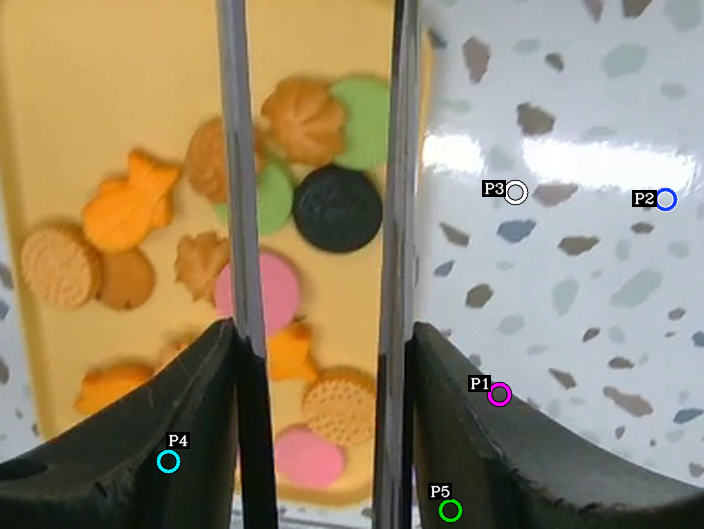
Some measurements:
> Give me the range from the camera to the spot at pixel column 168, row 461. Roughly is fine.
~8cm.
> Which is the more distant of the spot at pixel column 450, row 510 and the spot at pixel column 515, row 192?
The spot at pixel column 515, row 192.
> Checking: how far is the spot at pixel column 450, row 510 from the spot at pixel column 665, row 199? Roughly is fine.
~30cm.
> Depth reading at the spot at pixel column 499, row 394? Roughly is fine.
~10cm.
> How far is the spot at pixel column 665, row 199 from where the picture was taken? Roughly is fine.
~35cm.
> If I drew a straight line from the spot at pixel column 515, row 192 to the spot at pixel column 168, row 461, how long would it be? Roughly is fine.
~30cm.
